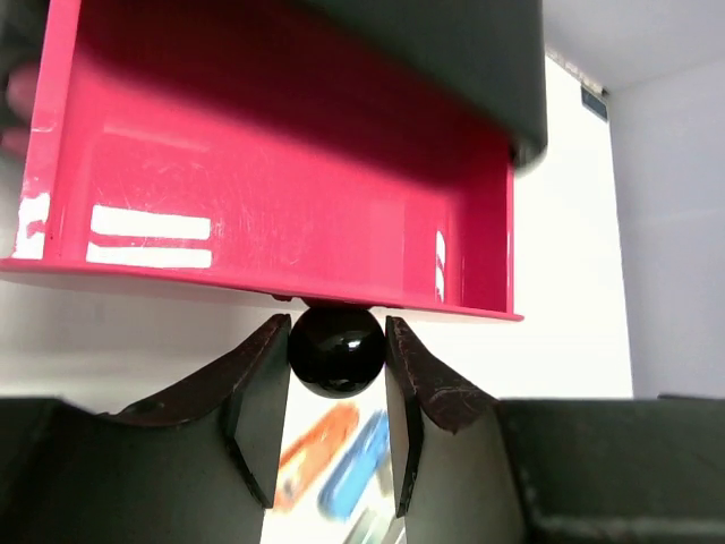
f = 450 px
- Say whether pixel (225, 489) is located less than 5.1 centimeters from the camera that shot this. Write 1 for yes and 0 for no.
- 0
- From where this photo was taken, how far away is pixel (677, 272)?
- 72.2 centimeters
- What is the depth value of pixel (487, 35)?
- 15.1 centimeters
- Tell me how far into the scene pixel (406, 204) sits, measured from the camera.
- 20.1 centimeters
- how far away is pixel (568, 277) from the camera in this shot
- 60.0 centimeters
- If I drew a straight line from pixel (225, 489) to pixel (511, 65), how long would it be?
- 16.2 centimeters
